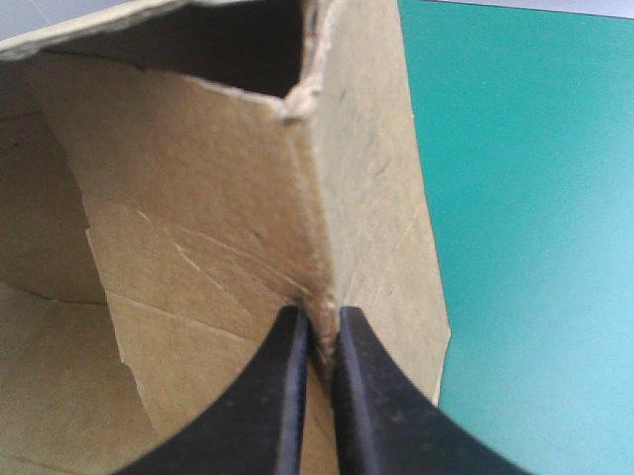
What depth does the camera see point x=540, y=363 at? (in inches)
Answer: 8.5 inches.
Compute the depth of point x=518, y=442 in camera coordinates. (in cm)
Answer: 20.1 centimeters.
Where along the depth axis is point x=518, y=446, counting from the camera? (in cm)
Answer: 20.0 centimeters.
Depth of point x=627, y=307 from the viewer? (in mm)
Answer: 216 millimeters.
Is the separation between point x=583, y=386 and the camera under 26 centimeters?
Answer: Yes.
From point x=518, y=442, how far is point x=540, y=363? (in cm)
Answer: 3.5 centimeters.
